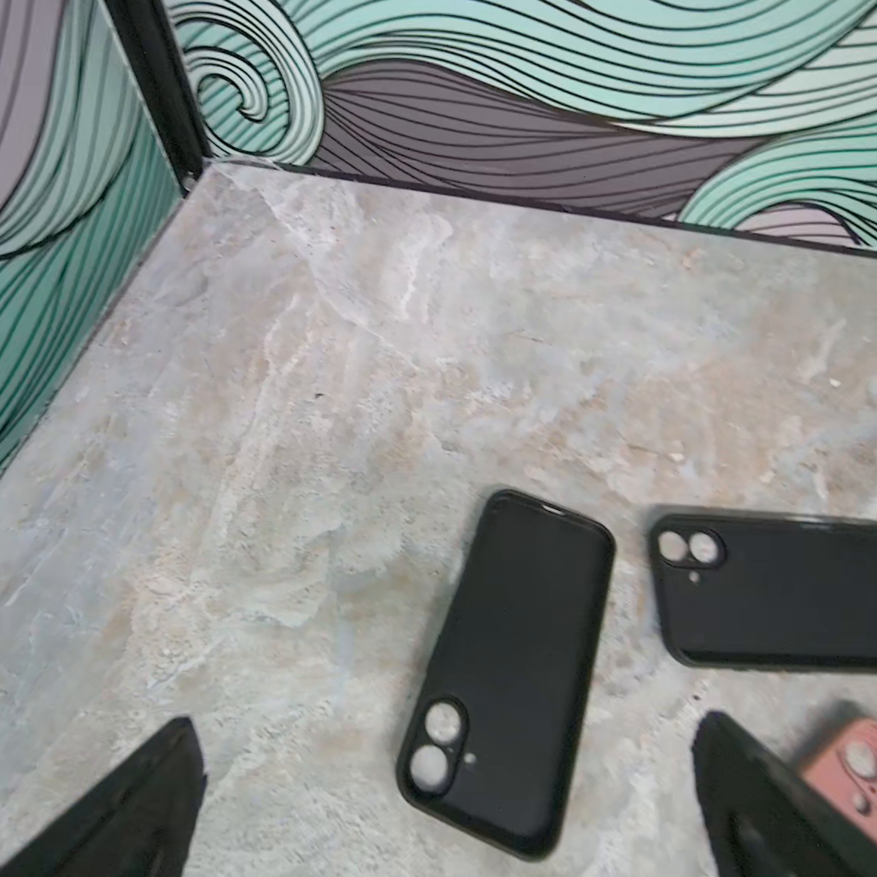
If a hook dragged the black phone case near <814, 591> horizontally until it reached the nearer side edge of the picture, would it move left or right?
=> Right.
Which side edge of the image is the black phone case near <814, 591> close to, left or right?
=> Right.
